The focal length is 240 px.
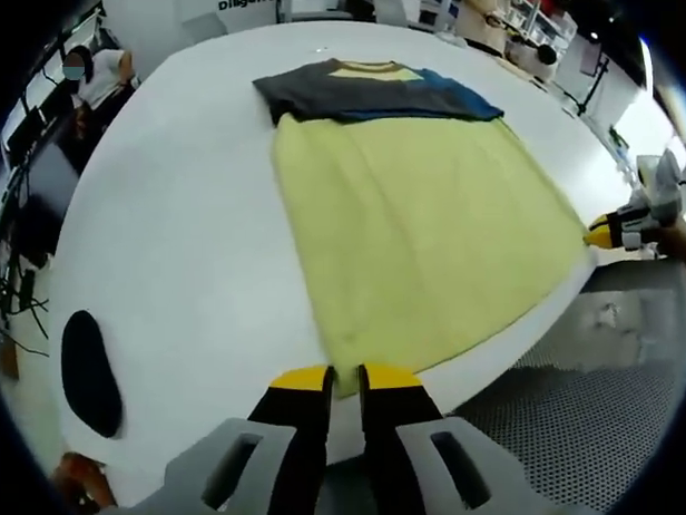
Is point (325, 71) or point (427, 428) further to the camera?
point (325, 71)

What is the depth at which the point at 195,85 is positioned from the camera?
0.269m

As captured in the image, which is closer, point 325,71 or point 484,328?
point 484,328

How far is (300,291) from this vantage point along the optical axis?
0.139 meters

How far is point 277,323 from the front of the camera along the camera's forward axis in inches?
5.12

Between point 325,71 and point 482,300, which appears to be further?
point 325,71

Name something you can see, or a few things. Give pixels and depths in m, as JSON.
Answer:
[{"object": "white desk", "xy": [174, 250], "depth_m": 0.143}]

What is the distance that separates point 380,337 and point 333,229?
7.6 cm

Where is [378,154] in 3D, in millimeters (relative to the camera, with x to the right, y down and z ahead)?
(31, -92, 196)

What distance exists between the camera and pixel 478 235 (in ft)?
0.553

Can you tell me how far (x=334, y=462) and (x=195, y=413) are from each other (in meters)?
0.088

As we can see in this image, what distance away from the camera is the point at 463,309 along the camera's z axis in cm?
14.2

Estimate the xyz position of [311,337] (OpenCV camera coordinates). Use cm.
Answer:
(-1.8, 4.5, 12.9)

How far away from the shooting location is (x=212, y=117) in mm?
215

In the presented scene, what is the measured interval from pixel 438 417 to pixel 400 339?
0.071 m

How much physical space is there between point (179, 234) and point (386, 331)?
0.534ft

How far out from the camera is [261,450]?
0.147ft

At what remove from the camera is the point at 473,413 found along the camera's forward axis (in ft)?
0.367
